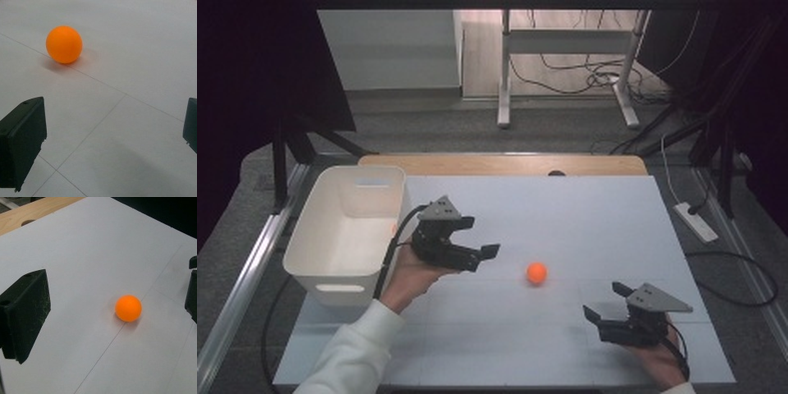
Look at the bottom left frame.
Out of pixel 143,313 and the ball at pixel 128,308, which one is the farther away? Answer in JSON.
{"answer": "pixel 143,313"}
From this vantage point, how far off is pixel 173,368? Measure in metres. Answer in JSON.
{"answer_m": 0.242}
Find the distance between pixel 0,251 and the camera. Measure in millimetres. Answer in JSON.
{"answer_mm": 337}
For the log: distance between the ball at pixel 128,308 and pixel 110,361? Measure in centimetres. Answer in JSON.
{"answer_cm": 7.7}
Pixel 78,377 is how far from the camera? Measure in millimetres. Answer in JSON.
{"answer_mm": 220}
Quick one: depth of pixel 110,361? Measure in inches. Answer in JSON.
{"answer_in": 9.3}
